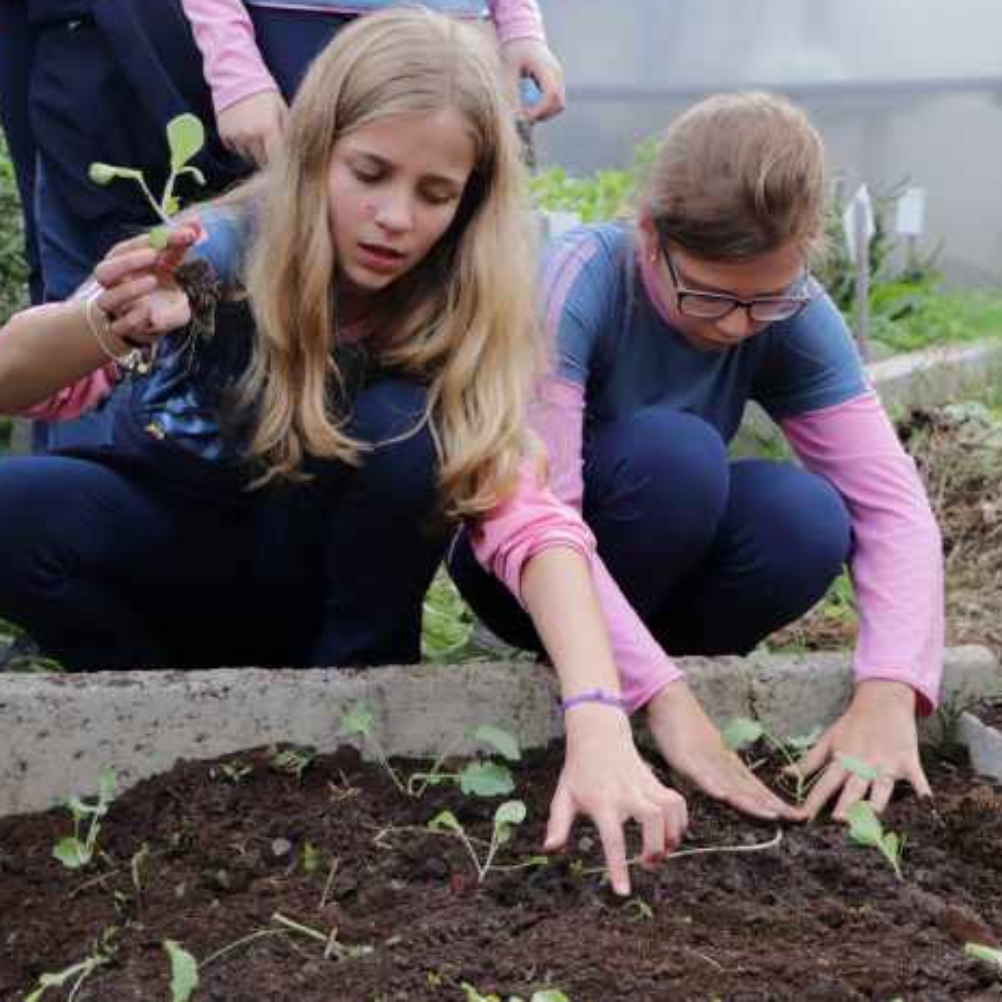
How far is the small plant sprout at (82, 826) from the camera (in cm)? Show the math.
Opposite edges: (106, 770), (72, 870)
Actual size ≈ 11.7 cm
Size in pixels = √((106 − 72)² + (870 − 770)²) = 106 px
Focal length ≈ 1900 px
Depth = focal length × actual size / size in pixels = 1900 × 11.7 / 106 = 209.7 cm
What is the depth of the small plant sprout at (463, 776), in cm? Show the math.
Opposite edges: (406, 780), (516, 787)
Actual size ≈ 12.1 cm
Size in pixels = √((516 − 406)² + (787 − 780)²) = 110 px
Depth = focal length × actual size / size in pixels = 1900 × 12.1 / 110 = 209.0 cm
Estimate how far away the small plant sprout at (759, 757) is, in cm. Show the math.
Opposite edges: (724, 725), (811, 746)
Actual size ≈ 11.2 cm
Size in pixels = √((811 − 724)² + (746 − 725)²) = 89 px
Depth = focal length × actual size / size in pixels = 1900 × 11.2 / 89 = 239.1 cm
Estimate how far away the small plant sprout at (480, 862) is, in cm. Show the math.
Opposite edges: (467, 856), (523, 802)
Actual size ≈ 8.3 cm
Size in pixels = √((523 − 467)² + (856 − 802)²) = 78 px
Depth = focal length × actual size / size in pixels = 1900 × 8.3 / 78 = 202.2 cm
